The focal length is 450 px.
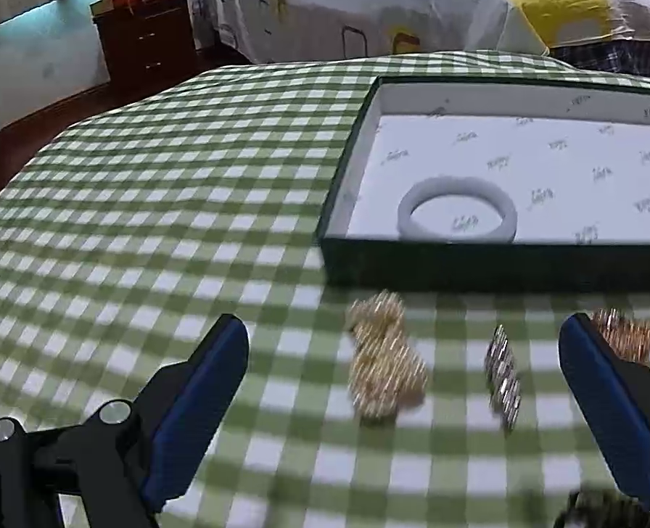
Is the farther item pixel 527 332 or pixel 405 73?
pixel 405 73

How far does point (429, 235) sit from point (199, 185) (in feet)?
0.580

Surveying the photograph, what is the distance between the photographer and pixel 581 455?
0.460 ft

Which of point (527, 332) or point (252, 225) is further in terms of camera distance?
point (252, 225)

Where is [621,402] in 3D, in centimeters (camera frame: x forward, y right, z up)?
(7.2, 5.7, -3.0)

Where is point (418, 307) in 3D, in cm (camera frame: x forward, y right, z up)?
(21.1, 4.4, -2.1)

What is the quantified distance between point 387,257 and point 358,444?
0.085 meters

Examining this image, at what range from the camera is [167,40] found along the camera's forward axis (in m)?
1.790

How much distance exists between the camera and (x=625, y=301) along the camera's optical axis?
186mm

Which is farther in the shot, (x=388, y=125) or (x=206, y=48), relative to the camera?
(x=206, y=48)

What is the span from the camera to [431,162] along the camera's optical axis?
0.300m

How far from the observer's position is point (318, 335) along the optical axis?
0.684ft

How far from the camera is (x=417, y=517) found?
0.139 metres

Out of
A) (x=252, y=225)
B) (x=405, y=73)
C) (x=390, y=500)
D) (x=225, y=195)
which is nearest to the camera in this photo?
(x=390, y=500)

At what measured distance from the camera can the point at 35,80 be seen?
1.872m

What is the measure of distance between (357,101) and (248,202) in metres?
0.170

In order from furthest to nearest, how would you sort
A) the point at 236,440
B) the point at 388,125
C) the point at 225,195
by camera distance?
the point at 388,125 > the point at 225,195 > the point at 236,440

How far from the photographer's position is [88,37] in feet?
6.142

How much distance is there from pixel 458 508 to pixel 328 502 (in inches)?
1.83

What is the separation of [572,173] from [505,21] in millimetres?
322

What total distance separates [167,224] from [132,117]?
23.9cm

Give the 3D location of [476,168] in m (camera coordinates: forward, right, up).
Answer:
(0.287, 0.103, 0.064)

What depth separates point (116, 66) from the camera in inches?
69.07
